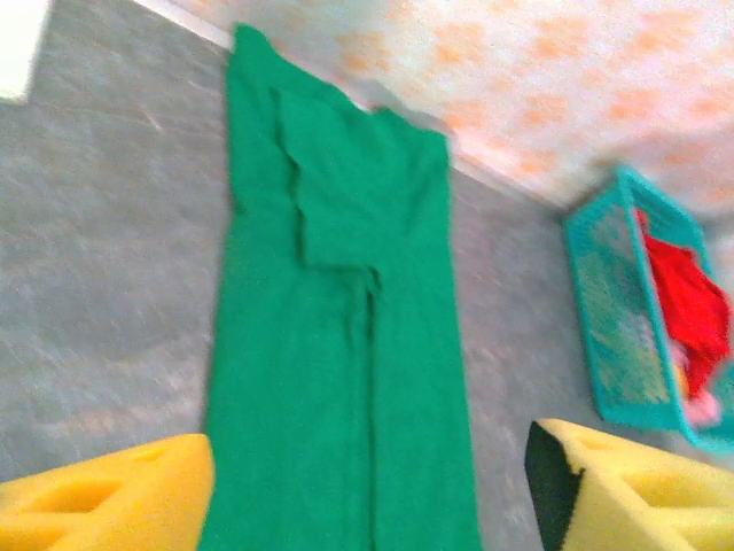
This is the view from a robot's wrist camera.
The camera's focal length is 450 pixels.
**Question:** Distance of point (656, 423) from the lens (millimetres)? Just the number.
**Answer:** 480

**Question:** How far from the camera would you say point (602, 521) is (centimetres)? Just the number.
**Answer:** 6.3

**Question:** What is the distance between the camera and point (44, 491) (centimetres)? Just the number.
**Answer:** 6.5

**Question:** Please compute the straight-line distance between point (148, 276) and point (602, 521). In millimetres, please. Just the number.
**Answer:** 287

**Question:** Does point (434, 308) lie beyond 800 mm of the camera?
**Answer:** No.

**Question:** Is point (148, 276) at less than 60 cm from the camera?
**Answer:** Yes.

